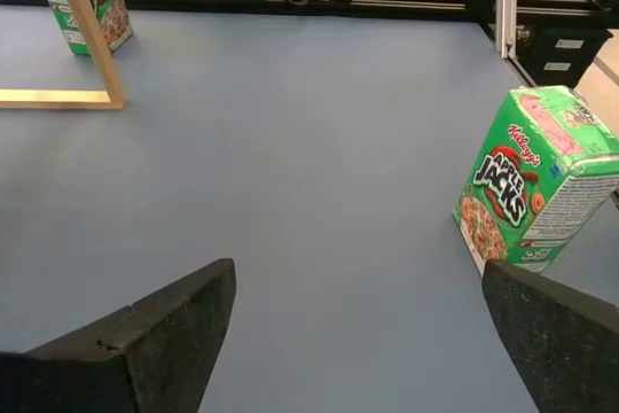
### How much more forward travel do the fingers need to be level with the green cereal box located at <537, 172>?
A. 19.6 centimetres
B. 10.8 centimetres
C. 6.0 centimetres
B.

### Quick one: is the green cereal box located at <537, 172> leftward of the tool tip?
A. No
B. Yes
A.

